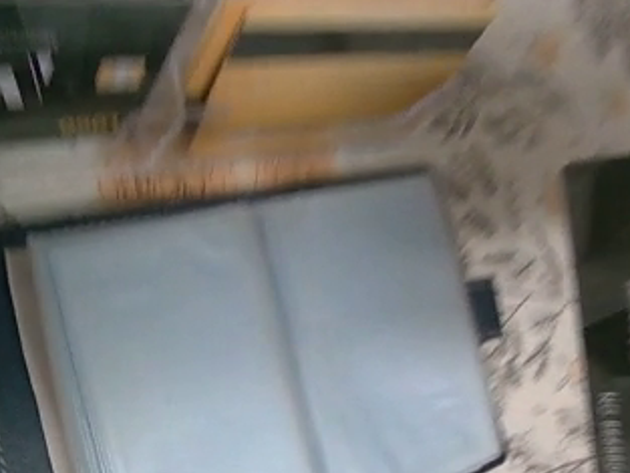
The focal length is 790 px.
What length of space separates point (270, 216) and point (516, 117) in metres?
0.128

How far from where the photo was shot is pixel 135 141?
21.6cm

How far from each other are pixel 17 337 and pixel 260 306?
2.47 inches

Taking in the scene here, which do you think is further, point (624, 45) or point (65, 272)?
point (624, 45)

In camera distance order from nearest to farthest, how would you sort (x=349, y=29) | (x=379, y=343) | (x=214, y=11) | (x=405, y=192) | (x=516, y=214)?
(x=214, y=11) < (x=349, y=29) < (x=379, y=343) < (x=405, y=192) < (x=516, y=214)

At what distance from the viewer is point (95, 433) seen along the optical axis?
0.184 meters

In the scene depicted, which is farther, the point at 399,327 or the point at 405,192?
the point at 405,192

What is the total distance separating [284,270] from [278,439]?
4.7 cm

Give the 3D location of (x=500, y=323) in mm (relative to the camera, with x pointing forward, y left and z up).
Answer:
(260, -62, -29)

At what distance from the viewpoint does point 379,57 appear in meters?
0.221

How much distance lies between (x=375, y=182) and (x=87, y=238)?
98 millimetres

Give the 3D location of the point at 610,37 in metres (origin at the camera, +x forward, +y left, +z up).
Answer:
(0.353, -0.133, 0.089)

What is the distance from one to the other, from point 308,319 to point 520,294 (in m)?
0.102

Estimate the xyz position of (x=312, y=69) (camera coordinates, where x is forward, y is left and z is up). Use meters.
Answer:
(0.212, 0.000, 0.044)

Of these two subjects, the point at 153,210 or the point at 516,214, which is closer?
the point at 153,210

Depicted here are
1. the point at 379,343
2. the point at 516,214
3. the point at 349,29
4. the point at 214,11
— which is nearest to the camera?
the point at 214,11

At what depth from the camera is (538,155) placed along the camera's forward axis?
309mm

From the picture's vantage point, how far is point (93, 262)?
0.191 meters

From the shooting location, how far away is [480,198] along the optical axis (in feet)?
0.937

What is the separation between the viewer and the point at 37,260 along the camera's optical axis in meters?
0.185

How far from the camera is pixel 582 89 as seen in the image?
334 mm

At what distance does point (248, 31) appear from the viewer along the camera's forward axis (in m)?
0.188

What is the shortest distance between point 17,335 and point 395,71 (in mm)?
126
